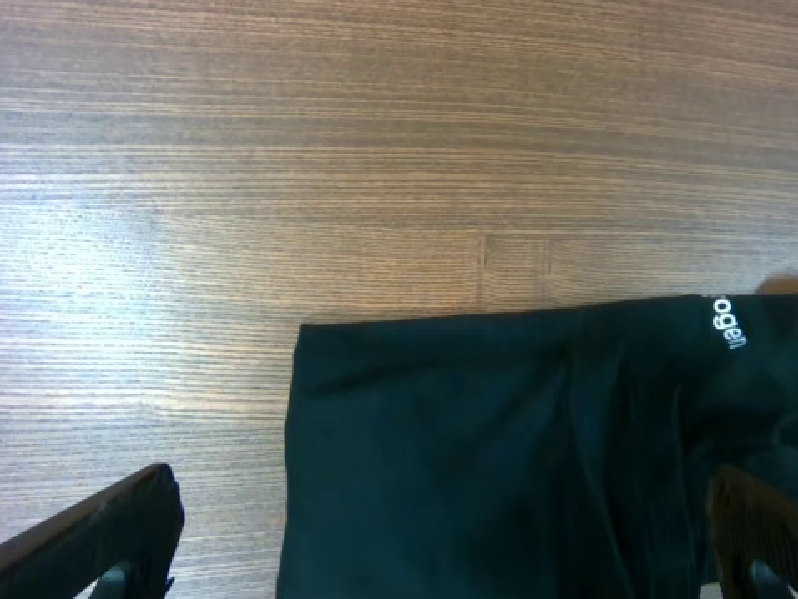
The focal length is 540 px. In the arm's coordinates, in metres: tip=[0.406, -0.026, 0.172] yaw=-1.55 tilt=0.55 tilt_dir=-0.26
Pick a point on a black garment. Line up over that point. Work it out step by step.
Black garment: at (510, 441)
Spot straight below the gripper: (382, 392)
Gap right in the picture: about 0.065 m
Gap up in the picture: about -0.024 m
Picture right, in the arm's axes = (cos(yaw), sin(yaw)) = (cos(-1.55), sin(-1.55)) = (0.021, -1.000)
Picture up, in the arm's axes = (-sin(yaw), cos(yaw)) = (1.000, 0.021)
Move = gap right * picture right + gap up * picture up = 0.065 * (0.021, -1.000) + (-0.024) * (1.000, 0.021) = (-0.023, -0.066) m
New position = tip + move = (0.406, -0.026) + (-0.023, -0.066) = (0.383, -0.092) m
Distance to move = sqrt((-0.023)^2 + (-0.066)^2) = 0.070 m
Already lined up (within 0.02 m)? 0.070 >= 0.02, so no
